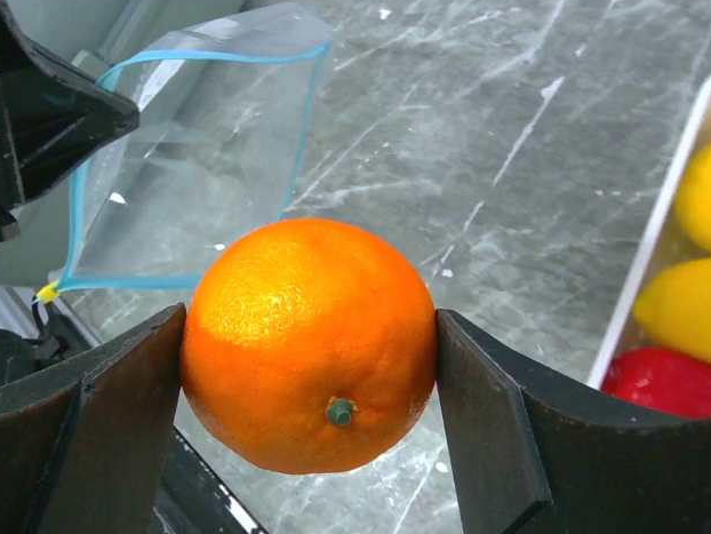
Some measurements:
Q: Hey, how wide's the orange at (308, 340)?
A: 2.7 inches
Q: At what distance from the camera does the orange at (308, 340) appear?
A: 4.6 inches
Q: What's the camera's distance to the red pepper at (657, 379)?
A: 10.3 inches
